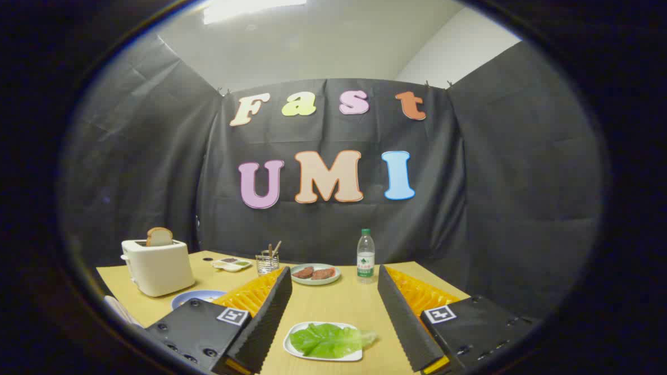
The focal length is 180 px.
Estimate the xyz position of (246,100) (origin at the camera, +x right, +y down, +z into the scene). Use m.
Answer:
(-0.682, -0.791, 1.169)

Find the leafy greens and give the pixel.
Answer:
(328,340)

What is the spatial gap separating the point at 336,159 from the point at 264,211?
53.8cm

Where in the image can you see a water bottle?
(365,257)

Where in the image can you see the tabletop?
[340, 303]

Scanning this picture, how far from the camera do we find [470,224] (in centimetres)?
83.6

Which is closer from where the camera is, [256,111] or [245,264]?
[245,264]

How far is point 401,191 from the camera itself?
38.05 inches

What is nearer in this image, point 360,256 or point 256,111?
point 360,256

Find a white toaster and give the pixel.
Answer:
(158, 266)

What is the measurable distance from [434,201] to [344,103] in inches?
35.06

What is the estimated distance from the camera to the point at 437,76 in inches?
42.86

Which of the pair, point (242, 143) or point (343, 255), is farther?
point (242, 143)

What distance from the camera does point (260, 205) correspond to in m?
1.024

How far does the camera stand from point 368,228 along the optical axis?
0.958 metres

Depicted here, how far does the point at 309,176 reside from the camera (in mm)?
1029

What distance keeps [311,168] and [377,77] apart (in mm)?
1428

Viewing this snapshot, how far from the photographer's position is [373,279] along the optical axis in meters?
0.586

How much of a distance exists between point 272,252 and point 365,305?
17.35 inches

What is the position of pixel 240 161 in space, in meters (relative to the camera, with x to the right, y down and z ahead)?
(-0.605, -0.197, 1.077)

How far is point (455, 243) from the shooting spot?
0.849m
